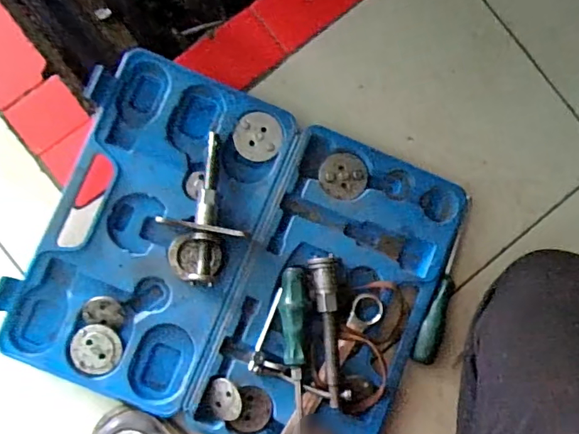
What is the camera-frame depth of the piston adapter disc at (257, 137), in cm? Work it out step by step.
Edges: (257, 111), (257, 162)
Actual size parallel to the image plane ≈ 5.6 cm
Size in pixels = 162 - 111 = 51 px
Focal length ≈ 500 px
Depth = focal length * actual size / size in pixels = 500 * 5.6 / 51 = 54.9 cm
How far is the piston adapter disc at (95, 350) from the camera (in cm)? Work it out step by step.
Edges: (68, 350), (122, 350)
Actual size parallel to the image plane ≈ 5.5 cm
Size in pixels = 122 - 68 = 54 px
Depth = focal length * actual size / size in pixels = 500 * 5.5 / 54 = 50.9 cm
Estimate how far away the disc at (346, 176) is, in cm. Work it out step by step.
Edges: (317, 176), (368, 176)
Actual size parallel to the image plane ≈ 5.5 cm
Size in pixels = 368 - 317 = 51 px
Depth = focal length * actual size / size in pixels = 500 * 5.5 / 51 = 53.9 cm
